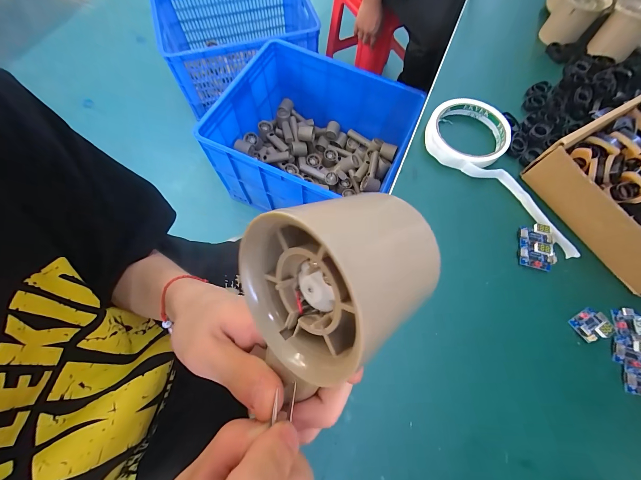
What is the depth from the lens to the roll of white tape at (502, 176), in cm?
29.9
